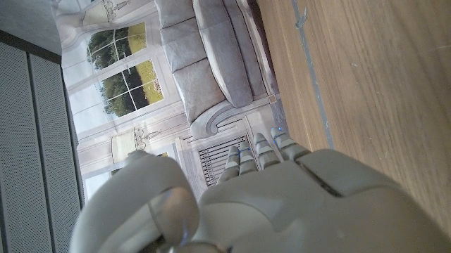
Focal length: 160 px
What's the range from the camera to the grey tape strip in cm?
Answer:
29.7 cm.
